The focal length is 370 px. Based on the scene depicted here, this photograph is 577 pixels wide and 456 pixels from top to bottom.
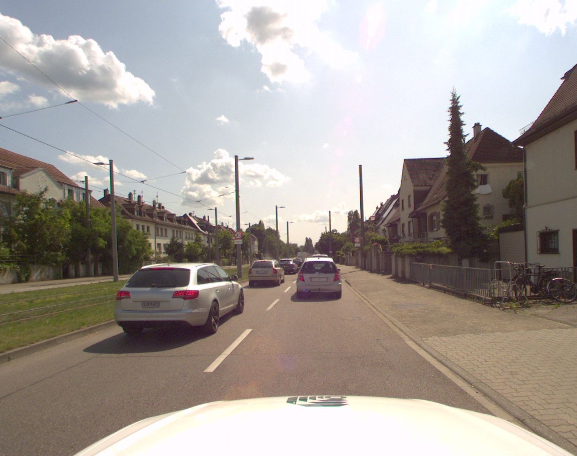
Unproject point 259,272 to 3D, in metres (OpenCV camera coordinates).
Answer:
(-1.43, 2.39, 19.48)

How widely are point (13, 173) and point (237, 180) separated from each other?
2829 cm

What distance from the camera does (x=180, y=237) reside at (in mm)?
80901

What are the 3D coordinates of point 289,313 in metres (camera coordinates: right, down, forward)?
(0.07, 2.34, 10.01)

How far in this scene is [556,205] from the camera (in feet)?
44.6

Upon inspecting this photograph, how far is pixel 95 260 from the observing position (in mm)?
42536

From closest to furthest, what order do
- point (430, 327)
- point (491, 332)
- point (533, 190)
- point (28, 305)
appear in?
point (491, 332) < point (430, 327) < point (28, 305) < point (533, 190)

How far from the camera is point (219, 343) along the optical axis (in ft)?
21.9

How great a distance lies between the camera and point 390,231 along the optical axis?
45282 millimetres

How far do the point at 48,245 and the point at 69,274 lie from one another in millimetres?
3578

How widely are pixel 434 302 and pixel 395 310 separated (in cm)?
186

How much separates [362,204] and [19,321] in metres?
33.0

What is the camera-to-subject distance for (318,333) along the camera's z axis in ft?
24.4

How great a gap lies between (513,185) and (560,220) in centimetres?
1075

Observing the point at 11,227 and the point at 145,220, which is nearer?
the point at 11,227

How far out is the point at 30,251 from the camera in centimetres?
3496

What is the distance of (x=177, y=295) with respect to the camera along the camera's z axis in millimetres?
6610

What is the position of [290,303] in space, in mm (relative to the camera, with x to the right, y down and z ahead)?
(129, 2555, 12382)

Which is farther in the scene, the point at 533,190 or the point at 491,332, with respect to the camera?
the point at 533,190

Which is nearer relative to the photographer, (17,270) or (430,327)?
(430,327)

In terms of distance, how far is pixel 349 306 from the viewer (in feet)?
36.9

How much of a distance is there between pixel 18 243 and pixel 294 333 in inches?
1394

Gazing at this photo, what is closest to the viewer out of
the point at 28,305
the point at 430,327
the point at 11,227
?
the point at 430,327
